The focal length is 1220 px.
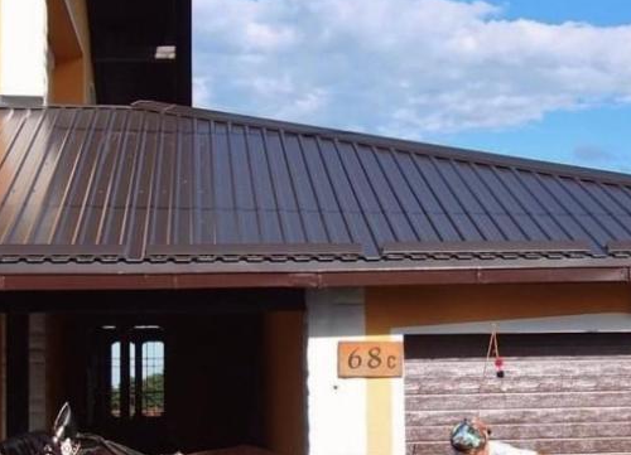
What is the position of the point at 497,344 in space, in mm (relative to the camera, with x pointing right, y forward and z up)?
(1218, 8099, -785)

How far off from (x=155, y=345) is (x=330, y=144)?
6366mm

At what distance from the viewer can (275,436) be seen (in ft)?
33.1

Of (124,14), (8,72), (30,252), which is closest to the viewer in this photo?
(30,252)

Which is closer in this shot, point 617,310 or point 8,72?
point 617,310

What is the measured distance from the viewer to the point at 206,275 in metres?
7.32

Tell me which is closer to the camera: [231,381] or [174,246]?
[174,246]

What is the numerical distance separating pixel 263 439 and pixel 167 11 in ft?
25.4

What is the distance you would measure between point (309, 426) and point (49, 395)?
15.7ft

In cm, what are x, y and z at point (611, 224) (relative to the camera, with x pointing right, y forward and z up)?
(201, 821, 2)

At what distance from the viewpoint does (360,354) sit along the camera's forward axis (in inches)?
307

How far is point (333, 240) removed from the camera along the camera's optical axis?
7767 millimetres

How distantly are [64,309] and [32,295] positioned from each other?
23 centimetres

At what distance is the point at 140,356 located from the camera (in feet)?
52.7

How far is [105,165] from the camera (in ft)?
31.9

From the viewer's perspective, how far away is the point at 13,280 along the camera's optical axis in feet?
23.9

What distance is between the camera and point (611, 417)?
8102mm

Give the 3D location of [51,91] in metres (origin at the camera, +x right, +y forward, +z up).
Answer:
(-3.36, 16.35, 1.73)

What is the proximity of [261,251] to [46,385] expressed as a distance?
4.68 m

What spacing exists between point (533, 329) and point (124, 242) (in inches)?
105

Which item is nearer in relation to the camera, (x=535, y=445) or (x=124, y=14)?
(x=535, y=445)

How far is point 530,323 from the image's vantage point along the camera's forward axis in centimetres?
793

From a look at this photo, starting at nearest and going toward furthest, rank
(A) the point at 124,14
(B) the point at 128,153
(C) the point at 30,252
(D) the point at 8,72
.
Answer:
(C) the point at 30,252
(B) the point at 128,153
(D) the point at 8,72
(A) the point at 124,14
